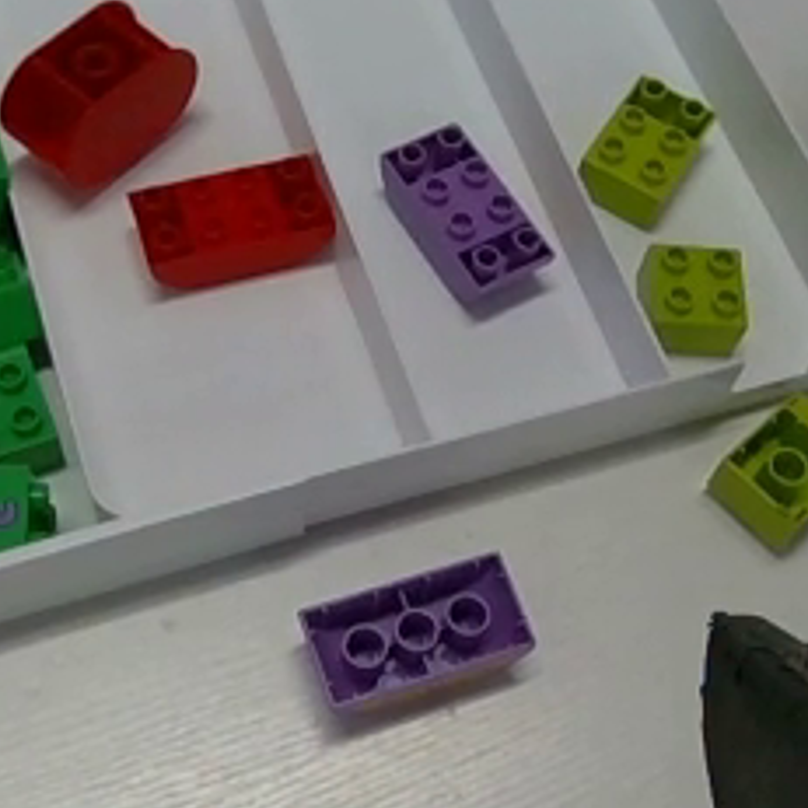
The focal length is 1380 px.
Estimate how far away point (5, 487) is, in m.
0.40
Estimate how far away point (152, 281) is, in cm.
46.7
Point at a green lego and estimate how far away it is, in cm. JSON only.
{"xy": [799, 459], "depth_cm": 43.8}
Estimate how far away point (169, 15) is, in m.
0.52
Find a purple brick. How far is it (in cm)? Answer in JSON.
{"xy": [449, 624], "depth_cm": 40.4}
